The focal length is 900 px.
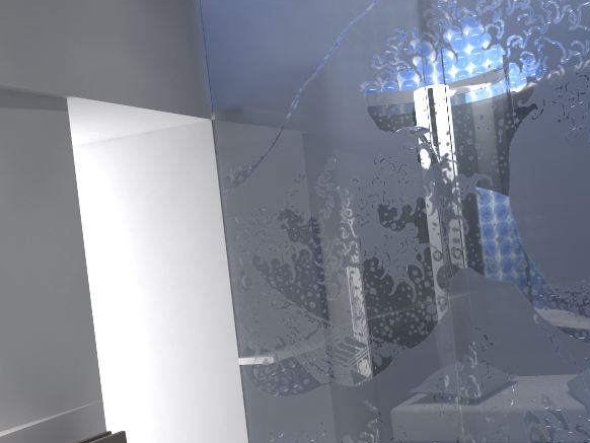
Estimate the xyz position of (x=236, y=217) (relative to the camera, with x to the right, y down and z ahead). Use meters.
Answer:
(-0.26, -0.02, 4.08)

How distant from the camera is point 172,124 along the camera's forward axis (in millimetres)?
4167

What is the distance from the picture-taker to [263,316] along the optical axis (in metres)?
4.03

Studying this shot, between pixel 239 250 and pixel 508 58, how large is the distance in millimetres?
1443

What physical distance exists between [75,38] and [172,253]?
1258 mm

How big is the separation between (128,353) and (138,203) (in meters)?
0.74

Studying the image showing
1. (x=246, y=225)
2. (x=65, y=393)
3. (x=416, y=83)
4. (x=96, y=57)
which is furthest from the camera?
(x=246, y=225)

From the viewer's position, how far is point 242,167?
4060 mm

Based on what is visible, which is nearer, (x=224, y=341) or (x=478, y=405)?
(x=478, y=405)

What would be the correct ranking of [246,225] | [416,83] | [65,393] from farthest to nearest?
[246,225] > [416,83] > [65,393]

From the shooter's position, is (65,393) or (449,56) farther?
(449,56)

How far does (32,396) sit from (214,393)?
1.33 m

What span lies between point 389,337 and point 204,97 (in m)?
1.37

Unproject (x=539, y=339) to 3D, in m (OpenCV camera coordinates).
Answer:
(0.95, 0.46, 3.44)

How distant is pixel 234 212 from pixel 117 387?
1117 millimetres

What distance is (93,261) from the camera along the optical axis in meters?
4.49

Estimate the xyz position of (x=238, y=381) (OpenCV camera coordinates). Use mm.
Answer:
(-260, 739, 4121)

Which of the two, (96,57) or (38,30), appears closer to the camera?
(38,30)

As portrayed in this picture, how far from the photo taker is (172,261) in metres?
4.27

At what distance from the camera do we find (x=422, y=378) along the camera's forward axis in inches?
145

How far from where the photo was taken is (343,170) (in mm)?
3835

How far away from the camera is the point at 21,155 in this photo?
307 centimetres

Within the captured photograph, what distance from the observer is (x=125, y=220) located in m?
4.39
